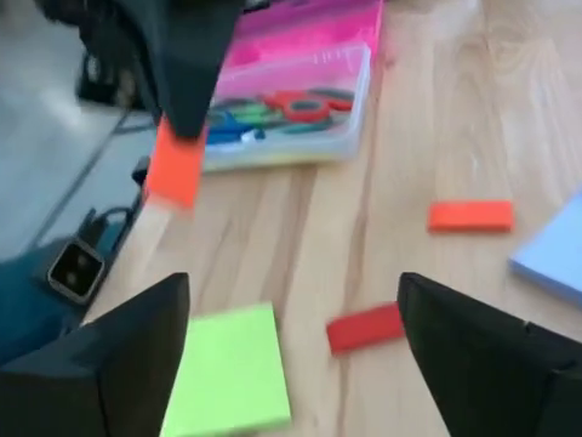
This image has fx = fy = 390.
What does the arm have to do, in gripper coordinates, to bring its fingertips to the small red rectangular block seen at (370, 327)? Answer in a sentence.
Move the gripper 2.3 inches to the right, 3.3 inches down and 3.9 inches forward.
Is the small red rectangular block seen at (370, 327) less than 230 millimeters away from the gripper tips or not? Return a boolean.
true
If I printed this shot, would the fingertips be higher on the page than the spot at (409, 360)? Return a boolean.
True.
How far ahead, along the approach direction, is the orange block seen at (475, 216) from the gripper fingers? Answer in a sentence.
The along-axis distance from the fingertips to the orange block seen at (475, 216) works out to 5.5 inches.
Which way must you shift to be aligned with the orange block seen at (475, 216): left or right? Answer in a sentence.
The side of the gripper that the orange block seen at (475, 216) is on is the right.
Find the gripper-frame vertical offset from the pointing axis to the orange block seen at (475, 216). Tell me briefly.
The gripper should go 1.1 inches down.
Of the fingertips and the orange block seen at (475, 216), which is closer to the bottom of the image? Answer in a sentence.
The fingertips are closer to the bottom edge than the orange block seen at (475, 216).
